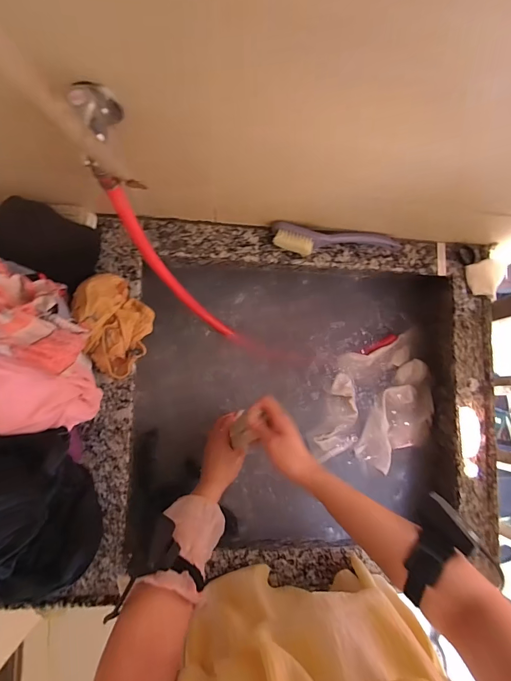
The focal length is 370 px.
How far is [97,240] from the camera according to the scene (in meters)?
0.601

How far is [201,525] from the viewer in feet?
1.534

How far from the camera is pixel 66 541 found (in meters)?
0.444

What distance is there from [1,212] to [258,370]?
47.0 centimetres

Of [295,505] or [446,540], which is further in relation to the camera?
[295,505]

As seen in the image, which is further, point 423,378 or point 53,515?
point 423,378

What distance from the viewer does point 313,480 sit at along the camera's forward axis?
490 mm

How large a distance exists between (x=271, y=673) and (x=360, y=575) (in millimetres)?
291

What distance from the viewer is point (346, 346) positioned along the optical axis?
0.750 metres

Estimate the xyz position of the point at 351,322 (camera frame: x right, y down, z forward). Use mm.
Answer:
(194, -33, 747)

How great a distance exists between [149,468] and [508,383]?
65.3cm

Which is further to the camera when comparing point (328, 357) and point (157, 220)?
point (328, 357)

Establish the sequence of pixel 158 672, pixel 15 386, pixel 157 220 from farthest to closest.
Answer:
pixel 157 220, pixel 15 386, pixel 158 672

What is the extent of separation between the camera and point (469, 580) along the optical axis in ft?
1.234

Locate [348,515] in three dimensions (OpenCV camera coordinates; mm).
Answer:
(120, 225, 459)

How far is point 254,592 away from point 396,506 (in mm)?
386

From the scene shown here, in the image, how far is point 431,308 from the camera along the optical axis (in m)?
0.840

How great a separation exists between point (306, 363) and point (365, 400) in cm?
14.4

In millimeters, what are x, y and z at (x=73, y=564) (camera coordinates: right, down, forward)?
(-229, 283, 448)

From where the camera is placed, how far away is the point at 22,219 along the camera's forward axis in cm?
54.4

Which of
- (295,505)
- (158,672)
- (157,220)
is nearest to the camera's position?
(158,672)

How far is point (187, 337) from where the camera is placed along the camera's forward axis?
710 millimetres

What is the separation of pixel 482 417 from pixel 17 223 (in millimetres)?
804
